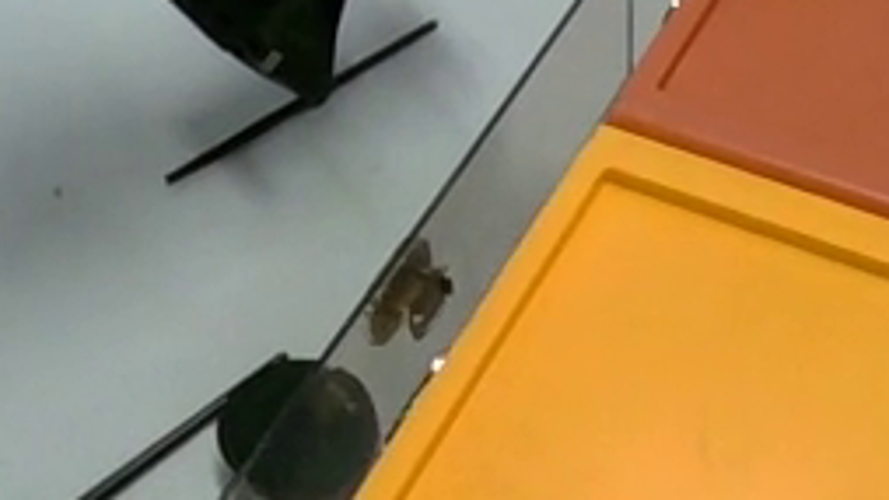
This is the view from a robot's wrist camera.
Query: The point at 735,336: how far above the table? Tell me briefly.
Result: It's 233 mm up.
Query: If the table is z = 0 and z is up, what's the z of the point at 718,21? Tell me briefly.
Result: Its height is 232 mm.
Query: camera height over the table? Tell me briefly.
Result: The camera is at 487 mm.
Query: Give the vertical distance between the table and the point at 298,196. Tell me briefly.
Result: It's 0 mm up.
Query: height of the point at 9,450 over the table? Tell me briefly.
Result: It's 0 mm up.
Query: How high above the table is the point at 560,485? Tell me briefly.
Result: Its height is 233 mm.
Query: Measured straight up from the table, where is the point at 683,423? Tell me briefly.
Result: Its height is 233 mm.
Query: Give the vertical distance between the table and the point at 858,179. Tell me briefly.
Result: Its height is 234 mm.
